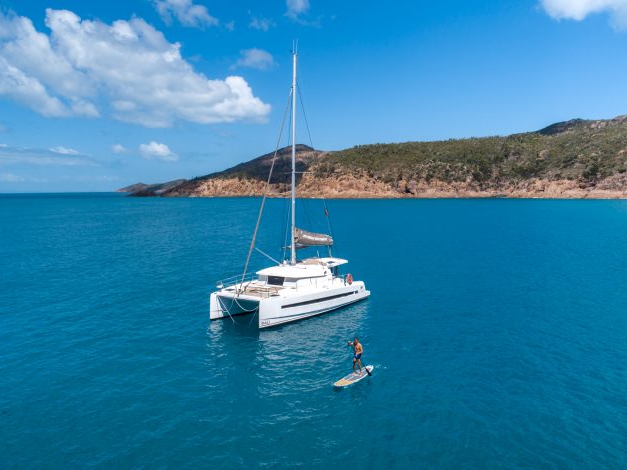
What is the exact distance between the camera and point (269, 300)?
28547 mm

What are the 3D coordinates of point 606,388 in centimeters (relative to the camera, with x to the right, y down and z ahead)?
(1402, 738, 1989)

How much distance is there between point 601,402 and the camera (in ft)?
61.3

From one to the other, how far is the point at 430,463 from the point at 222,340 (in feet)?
51.6

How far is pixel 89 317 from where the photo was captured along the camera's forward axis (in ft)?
102

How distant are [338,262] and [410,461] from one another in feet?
73.6

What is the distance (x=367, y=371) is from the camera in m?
21.6

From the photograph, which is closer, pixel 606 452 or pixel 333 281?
pixel 606 452

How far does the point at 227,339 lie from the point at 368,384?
34.4ft

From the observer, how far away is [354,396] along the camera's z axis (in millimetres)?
19758

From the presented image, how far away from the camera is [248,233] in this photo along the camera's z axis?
7846 cm

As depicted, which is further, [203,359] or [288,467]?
[203,359]

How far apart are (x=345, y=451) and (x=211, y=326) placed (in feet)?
53.2

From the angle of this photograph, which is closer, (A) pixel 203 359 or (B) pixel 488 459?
(B) pixel 488 459

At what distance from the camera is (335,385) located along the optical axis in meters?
20.4

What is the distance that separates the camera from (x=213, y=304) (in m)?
30.2

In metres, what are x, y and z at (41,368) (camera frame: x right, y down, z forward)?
(-14.77, 7.28, 22.78)

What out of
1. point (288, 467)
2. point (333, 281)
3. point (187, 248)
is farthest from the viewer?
point (187, 248)

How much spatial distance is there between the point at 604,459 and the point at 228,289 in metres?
24.0

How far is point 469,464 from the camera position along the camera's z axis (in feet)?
48.9

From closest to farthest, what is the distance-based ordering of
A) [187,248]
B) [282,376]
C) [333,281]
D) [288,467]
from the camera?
[288,467] < [282,376] < [333,281] < [187,248]

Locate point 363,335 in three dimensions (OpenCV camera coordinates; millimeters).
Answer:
(3304, 6691, 27625)

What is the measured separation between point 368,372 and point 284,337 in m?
7.67
